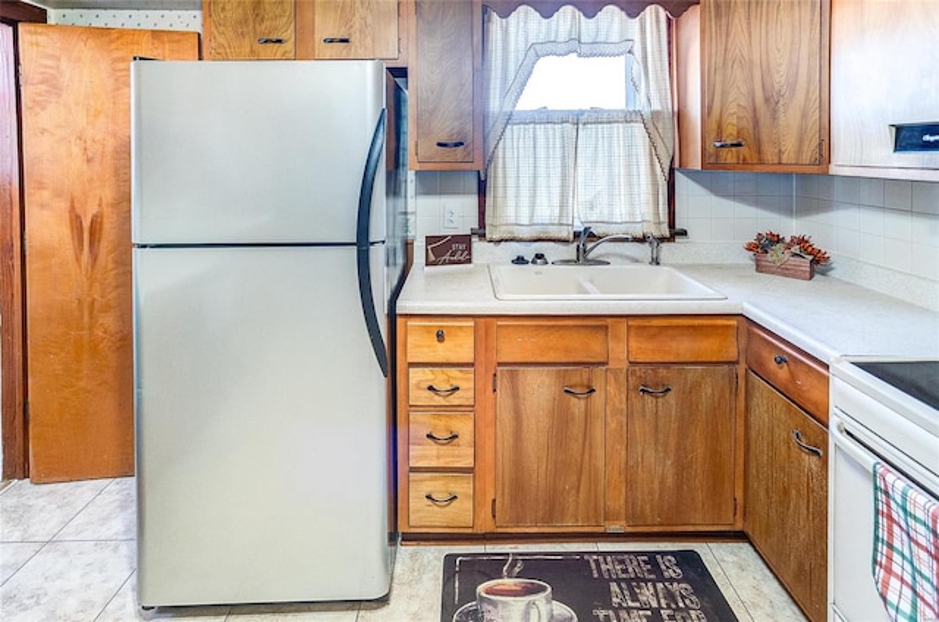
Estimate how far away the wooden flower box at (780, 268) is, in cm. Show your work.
Endpoints: (753, 260), (815, 270)
True span ≈ 23.1 cm
Apparent span = √((815 - 753)² + (270 - 260)²) = 63 px
Focal length ≈ 820 px
Distance = focal length · true span / apparent span = 820 · 23.1 / 63 = 300.7 cm
